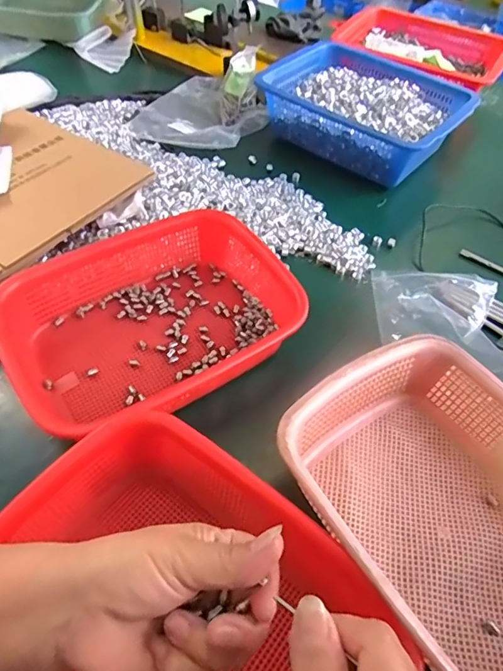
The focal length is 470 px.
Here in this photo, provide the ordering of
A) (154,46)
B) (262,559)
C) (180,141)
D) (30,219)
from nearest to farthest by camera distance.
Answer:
(262,559)
(30,219)
(180,141)
(154,46)

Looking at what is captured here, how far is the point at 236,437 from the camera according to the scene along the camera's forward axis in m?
0.48

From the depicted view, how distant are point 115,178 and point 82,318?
20.6 cm

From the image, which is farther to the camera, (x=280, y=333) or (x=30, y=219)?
(x=30, y=219)

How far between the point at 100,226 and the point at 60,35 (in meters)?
0.64

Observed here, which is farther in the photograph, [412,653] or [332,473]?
[332,473]

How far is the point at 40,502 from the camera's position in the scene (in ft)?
1.17

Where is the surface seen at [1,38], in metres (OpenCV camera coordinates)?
(-0.532, -0.633, 0.997)

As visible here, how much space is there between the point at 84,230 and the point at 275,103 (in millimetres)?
396

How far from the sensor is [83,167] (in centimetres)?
64.8

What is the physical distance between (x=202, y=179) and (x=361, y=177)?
27.1 centimetres

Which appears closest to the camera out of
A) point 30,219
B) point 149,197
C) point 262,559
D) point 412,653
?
point 262,559

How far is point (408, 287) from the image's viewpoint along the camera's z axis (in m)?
0.57

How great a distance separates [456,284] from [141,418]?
1.309ft

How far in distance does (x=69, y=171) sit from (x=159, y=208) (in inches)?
5.23

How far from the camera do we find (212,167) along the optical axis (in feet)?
2.43

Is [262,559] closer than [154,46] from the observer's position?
Yes

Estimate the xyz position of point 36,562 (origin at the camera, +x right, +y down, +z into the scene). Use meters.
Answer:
(-0.112, 0.118, 0.244)

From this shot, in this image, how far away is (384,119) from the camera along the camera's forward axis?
29.00 inches

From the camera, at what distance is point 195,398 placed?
479 millimetres

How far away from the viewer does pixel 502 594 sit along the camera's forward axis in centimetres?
38.8

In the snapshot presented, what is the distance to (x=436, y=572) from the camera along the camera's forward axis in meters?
0.41

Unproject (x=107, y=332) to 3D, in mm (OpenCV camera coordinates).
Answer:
(-161, -3, 525)
